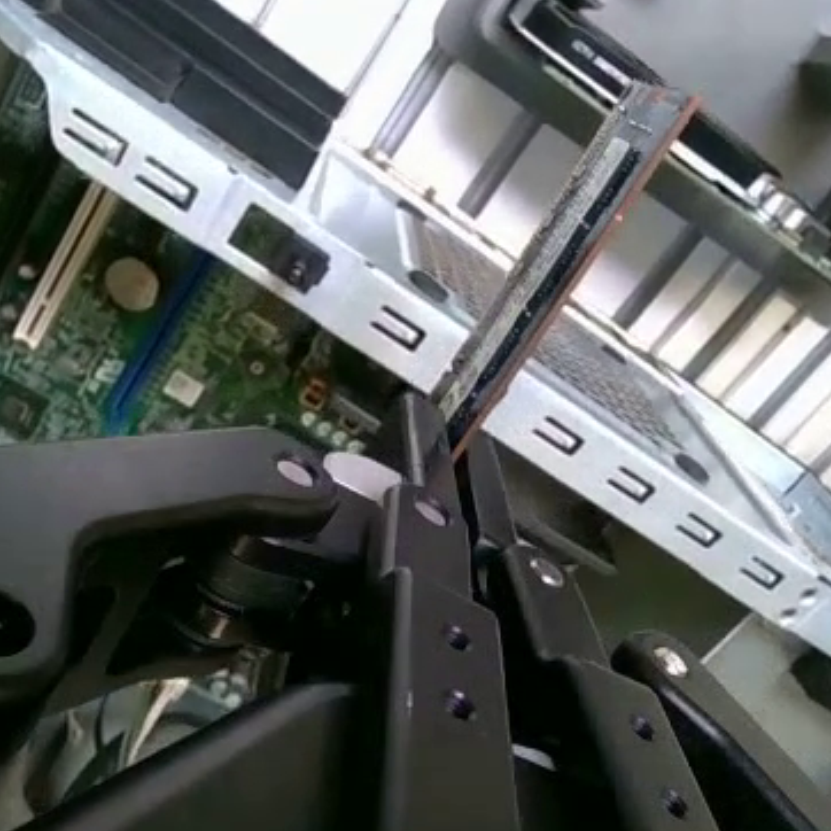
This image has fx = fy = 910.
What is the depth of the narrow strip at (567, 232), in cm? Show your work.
Physical size ≈ 5.9 cm
Endpoints: (445, 414), (666, 87)
Size in pixels = √((666 − 445)² + (414 − 87)²) = 395 px
Distance from the camera = focal length × physical size ÷ size in pixels = 910 × 5.9 ÷ 395 = 13.6 cm
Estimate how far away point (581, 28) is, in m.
0.247
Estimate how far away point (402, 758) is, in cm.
7.2
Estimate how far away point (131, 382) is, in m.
0.355
